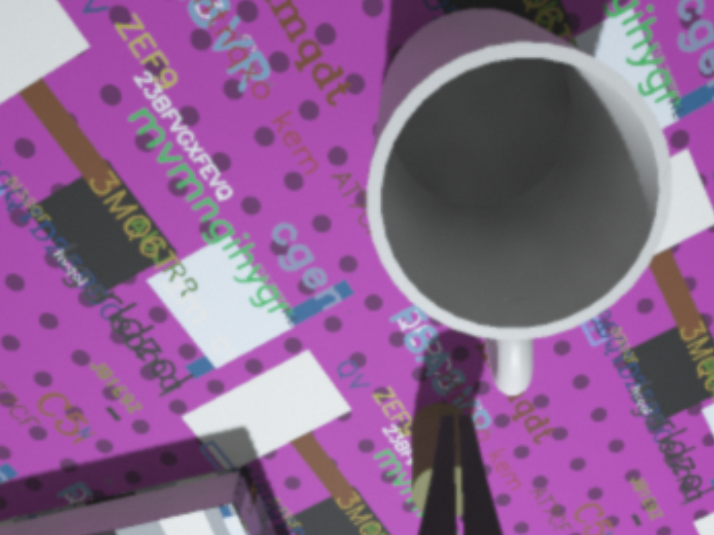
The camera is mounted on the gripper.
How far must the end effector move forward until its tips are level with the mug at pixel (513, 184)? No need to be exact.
Roughly 7 in ahead of the tips.
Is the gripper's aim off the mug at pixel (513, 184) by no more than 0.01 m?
No
